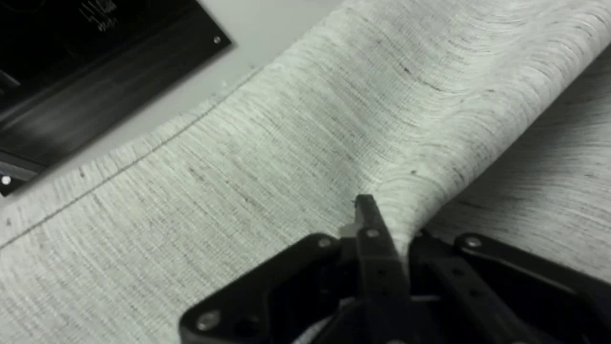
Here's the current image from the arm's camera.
(1) Is point 566,271 set back farther from the camera than point 349,200?
Solution: nope
(2) How far back from the lens is point 351,327 (meters)? A rough figure will do. Leave out the unit.
Solution: 0.09
(3) How much distance separates the camera from point 395,304 (meters)? A rough figure will do. Leave out the unit.
Solution: 0.08
